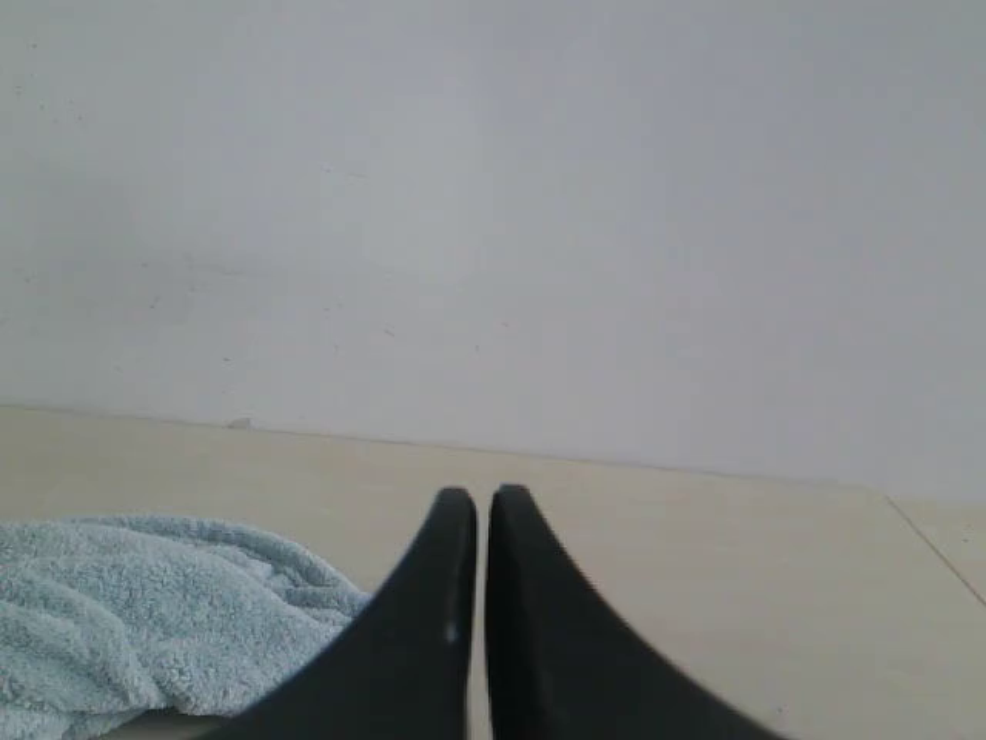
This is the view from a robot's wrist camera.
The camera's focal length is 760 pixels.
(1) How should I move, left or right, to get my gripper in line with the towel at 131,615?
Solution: It's left for the towel at 131,615.
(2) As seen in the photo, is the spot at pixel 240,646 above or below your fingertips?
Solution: The spot at pixel 240,646 appears below the fingertips in the photo.
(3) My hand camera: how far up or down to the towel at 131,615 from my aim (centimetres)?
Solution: You need 23.8 cm down.
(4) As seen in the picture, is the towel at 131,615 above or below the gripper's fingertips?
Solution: In the picture, the towel at 131,615 is below the gripper's fingertips.
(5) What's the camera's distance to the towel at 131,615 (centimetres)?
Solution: The camera is 45.0 cm from the towel at 131,615.
